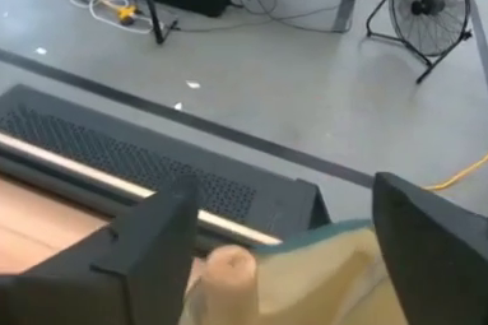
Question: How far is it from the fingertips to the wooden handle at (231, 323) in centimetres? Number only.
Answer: 5

